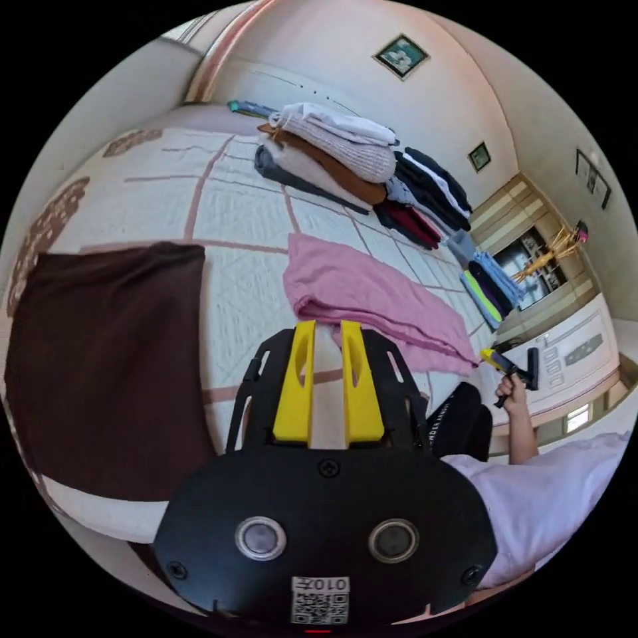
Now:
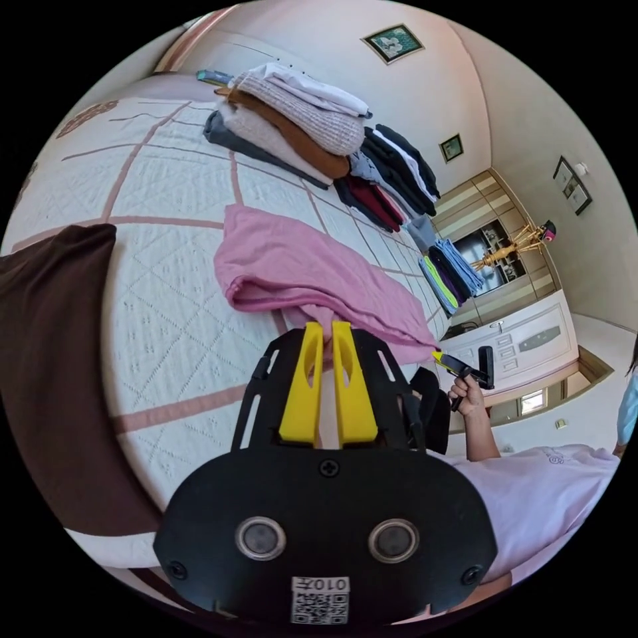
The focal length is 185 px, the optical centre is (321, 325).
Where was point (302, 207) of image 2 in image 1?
[348, 232]
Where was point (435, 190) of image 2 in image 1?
[467, 205]
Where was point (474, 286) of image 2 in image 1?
[516, 298]
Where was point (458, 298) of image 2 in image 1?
[501, 312]
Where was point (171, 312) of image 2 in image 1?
[255, 315]
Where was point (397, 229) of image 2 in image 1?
[435, 247]
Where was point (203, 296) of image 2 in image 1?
[278, 305]
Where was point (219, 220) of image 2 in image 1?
[284, 247]
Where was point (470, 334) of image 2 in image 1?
[517, 349]
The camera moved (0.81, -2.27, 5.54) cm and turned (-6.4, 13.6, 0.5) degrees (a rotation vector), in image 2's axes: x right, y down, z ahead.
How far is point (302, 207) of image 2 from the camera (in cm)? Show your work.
Match in image 1: (348, 232)
Lens distortion: too large to triangulate
Depth by eye ≈ 37.7 cm
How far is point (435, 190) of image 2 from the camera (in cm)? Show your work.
Match in image 1: (467, 205)
Lens distortion: too large to triangulate
Depth by eye ≈ 56.5 cm
